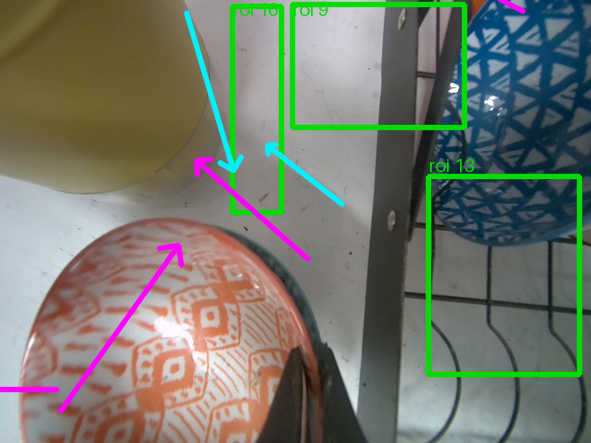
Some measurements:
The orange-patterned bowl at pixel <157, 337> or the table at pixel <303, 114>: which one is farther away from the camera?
The table

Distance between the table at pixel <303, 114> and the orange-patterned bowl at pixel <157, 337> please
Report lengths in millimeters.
Approximately 151 mm

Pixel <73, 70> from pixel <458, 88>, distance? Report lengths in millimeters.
Approximately 181 mm

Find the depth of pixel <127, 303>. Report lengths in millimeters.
Approximately 118 mm

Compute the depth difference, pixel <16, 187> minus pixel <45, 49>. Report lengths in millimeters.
Approximately 112 mm

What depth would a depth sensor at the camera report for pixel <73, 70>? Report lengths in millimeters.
Approximately 72 mm

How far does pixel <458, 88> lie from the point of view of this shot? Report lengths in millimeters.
Approximately 146 mm

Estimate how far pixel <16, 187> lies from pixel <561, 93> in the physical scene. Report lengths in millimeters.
Approximately 326 mm

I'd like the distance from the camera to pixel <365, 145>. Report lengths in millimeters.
Approximately 171 mm

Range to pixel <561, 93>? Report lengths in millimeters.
Approximately 118 mm

